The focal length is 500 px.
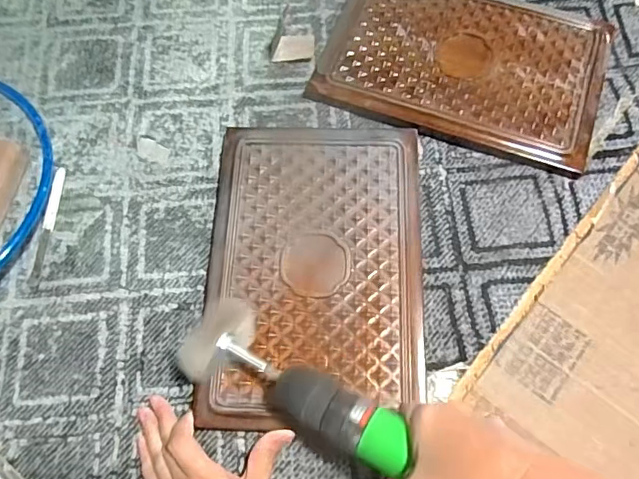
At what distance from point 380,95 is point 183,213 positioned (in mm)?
254

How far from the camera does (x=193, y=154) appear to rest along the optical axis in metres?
0.563

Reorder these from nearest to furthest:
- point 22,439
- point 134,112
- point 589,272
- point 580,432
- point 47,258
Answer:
point 22,439, point 47,258, point 134,112, point 580,432, point 589,272

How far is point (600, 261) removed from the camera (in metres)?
1.351

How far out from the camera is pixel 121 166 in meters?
0.559

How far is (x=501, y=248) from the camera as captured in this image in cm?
50.8

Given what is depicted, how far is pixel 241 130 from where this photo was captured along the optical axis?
553 mm

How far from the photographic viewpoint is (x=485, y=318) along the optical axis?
0.483 metres

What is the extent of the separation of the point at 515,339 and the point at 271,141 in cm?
98.6

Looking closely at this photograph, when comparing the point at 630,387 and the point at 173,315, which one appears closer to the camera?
the point at 173,315

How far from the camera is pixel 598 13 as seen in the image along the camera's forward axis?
62.3 centimetres

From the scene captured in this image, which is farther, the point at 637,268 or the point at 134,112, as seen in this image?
the point at 637,268

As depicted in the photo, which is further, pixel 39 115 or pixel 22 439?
pixel 39 115

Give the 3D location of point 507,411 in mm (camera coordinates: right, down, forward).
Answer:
(456, 419, 1217)

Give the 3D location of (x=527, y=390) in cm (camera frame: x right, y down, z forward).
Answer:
(51.2, 37.3, 123.5)

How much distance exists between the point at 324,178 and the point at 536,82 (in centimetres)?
26.8

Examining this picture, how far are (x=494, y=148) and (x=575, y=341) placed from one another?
0.930 metres

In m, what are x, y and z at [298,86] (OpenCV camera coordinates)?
(-0.024, -0.180, 0.589)

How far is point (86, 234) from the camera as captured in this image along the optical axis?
532mm

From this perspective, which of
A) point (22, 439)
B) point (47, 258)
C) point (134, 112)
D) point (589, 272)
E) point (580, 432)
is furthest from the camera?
point (589, 272)

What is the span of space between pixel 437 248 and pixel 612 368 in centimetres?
100.1

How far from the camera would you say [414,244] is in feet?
1.629

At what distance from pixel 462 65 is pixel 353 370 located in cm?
36.8
